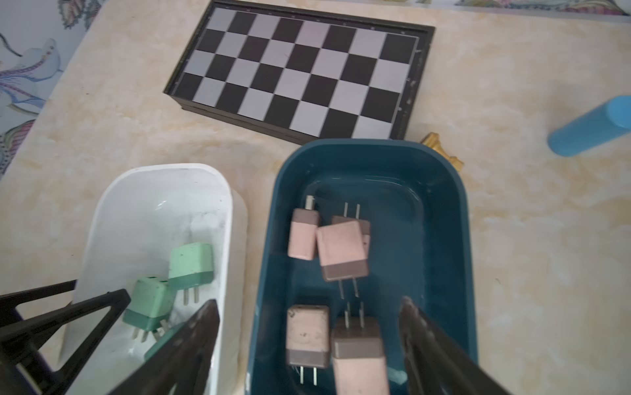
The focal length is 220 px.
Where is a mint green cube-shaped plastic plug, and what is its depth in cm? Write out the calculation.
Position in the image: (191, 265)
Opposite edges: (169, 273), (213, 273)
Span in pixels = 213 − 169 = 44 px
True span ≈ 4.9 cm
Depth = focal length × true span ÷ span in pixels = 220 × 4.9 ÷ 44 = 24.5 cm
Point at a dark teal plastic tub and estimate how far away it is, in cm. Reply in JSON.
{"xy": [404, 183], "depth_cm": 25.5}
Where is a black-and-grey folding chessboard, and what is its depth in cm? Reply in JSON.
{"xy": [303, 76], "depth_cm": 28.4}
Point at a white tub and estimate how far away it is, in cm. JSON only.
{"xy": [165, 206], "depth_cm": 29.8}
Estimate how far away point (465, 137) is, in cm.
26.1
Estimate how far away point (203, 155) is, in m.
0.324
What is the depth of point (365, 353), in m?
0.179
